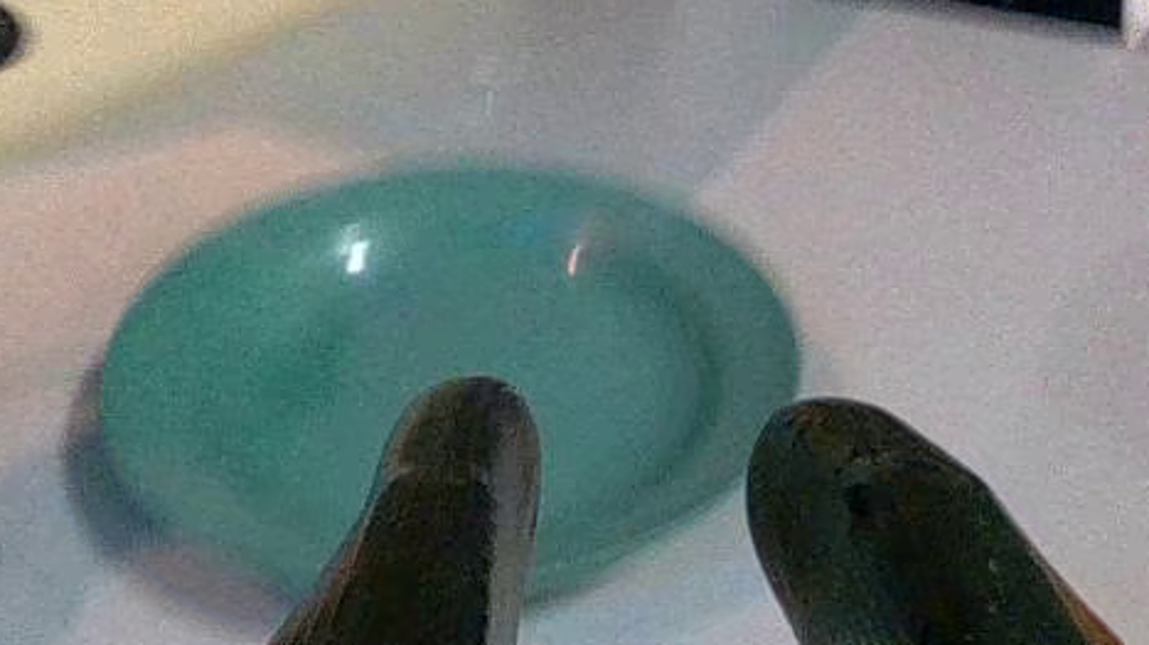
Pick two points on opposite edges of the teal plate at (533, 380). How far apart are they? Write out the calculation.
True size ≈ 20.5 cm
Edge pixels: (104, 372), (796, 386)
Size in the image = √((796 − 104)² + (386 − 372)²) = 692 px
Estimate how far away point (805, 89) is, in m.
0.552
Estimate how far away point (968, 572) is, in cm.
6.8
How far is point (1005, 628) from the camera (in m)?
0.063
